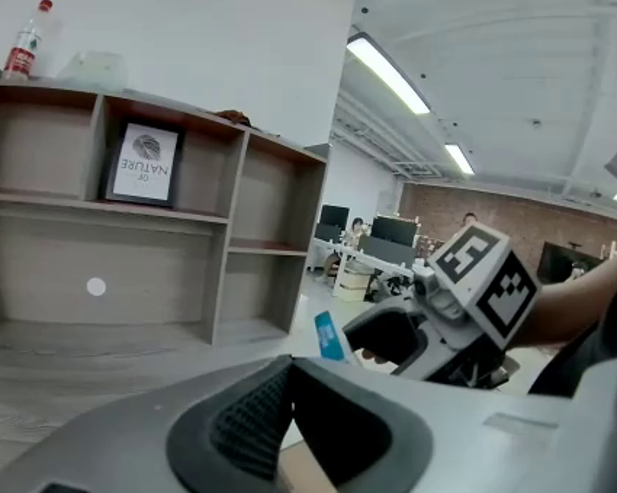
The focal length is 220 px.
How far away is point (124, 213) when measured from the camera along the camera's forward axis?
0.423 m

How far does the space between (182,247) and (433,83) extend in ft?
10.196

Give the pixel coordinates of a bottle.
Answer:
[28,39]

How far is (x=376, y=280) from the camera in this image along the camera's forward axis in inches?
145.02

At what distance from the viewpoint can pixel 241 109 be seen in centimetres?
54.9

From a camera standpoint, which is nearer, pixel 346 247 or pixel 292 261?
pixel 292 261

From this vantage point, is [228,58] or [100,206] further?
[228,58]

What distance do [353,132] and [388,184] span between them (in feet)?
6.053

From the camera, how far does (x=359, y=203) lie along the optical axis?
4860 millimetres

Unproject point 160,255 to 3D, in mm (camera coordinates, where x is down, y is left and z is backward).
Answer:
(25, 393, -507)

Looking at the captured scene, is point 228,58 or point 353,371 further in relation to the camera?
point 228,58

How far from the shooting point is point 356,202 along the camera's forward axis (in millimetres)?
4793

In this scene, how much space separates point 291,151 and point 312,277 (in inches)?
138.71

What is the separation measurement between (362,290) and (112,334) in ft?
10.752

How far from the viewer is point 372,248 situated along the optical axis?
2.897 m

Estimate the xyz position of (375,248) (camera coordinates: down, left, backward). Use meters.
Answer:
(0.027, -0.880, -2.856)

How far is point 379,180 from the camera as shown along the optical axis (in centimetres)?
507.5

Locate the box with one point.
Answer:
(327, 334)

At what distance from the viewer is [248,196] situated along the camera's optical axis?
0.632 metres
